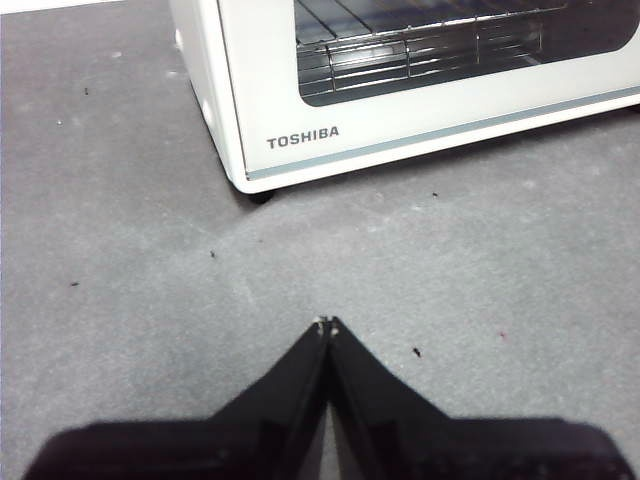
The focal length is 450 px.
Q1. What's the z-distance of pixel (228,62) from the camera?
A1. Roughly 20.5 cm.

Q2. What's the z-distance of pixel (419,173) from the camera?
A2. Roughly 30.6 cm.

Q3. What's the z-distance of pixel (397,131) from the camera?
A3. Roughly 26.4 cm.

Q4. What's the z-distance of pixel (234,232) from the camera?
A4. Roughly 26.6 cm.

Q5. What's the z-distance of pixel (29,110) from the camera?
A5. Roughly 37.1 cm.

